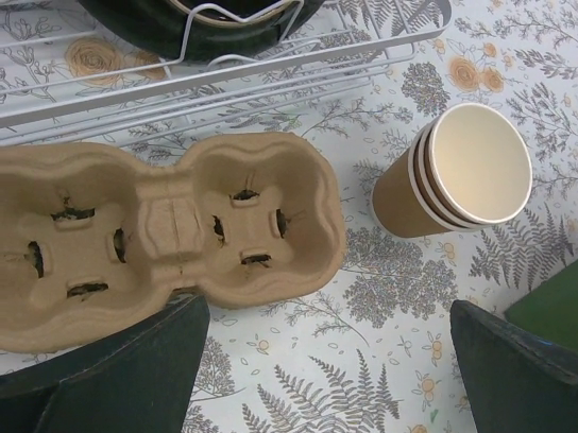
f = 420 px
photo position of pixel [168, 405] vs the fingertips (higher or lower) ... lower
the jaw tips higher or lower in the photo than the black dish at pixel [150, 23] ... lower
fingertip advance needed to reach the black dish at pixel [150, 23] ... 20.7 centimetres
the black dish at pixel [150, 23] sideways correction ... 11.8 centimetres to the left
